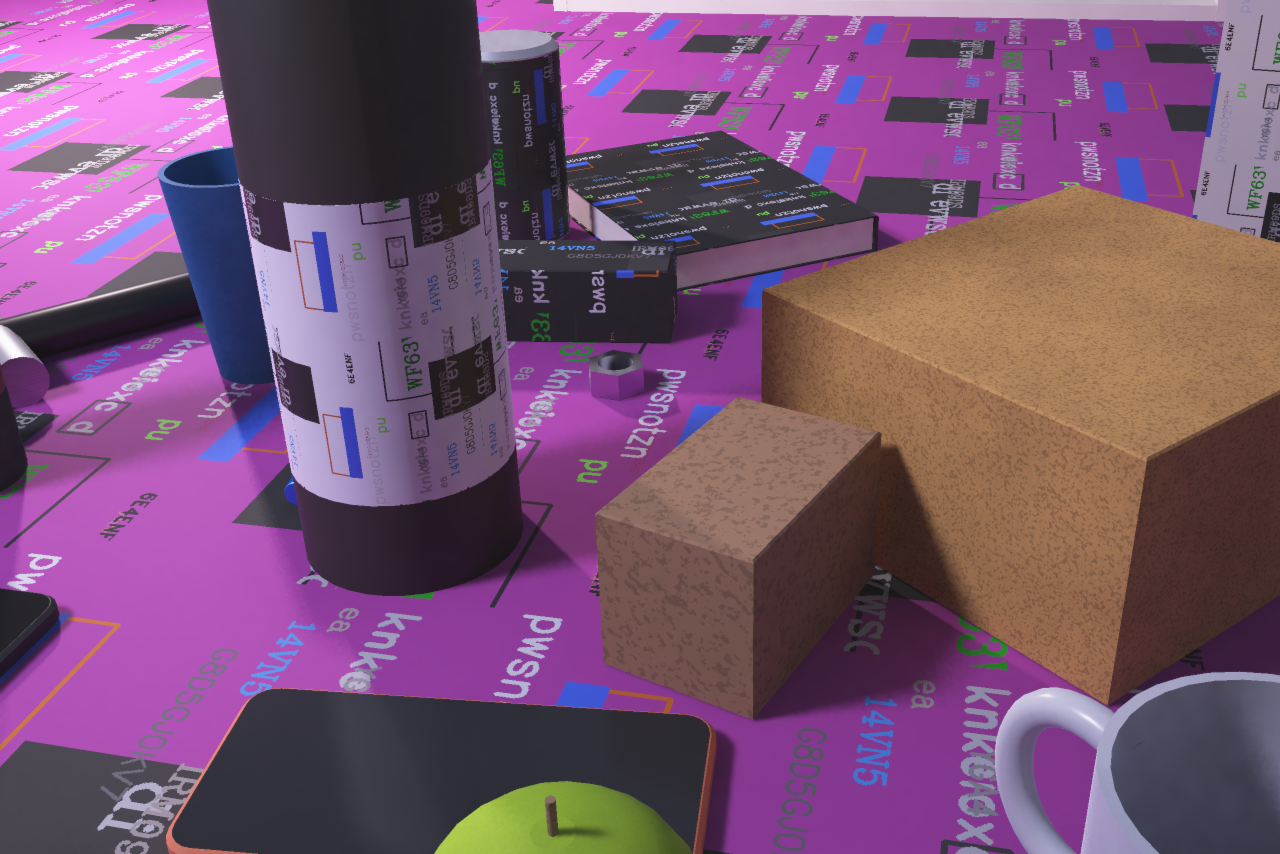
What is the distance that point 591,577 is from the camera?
1.722 ft

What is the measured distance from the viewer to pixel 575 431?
0.630 metres

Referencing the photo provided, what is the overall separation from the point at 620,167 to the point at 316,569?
0.450m

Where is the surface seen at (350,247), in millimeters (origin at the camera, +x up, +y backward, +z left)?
(59, -452, 96)

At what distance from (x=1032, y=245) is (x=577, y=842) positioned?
1.141 feet

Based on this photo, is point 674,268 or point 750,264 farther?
point 750,264

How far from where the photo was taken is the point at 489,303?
49.3 cm

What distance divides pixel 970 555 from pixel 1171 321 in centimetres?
11.2

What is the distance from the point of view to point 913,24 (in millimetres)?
1355

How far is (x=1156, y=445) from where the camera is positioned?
41.1 centimetres

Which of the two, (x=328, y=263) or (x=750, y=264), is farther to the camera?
(x=750, y=264)

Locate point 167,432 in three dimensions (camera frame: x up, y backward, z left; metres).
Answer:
(-0.003, -0.643, 0.223)

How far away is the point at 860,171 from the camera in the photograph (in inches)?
37.47

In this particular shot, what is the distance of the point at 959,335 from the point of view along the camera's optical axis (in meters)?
0.485

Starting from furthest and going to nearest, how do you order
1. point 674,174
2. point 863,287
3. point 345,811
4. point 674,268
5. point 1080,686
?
point 674,174
point 674,268
point 863,287
point 1080,686
point 345,811

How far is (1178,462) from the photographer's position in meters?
0.416

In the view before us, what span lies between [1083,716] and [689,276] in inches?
18.65
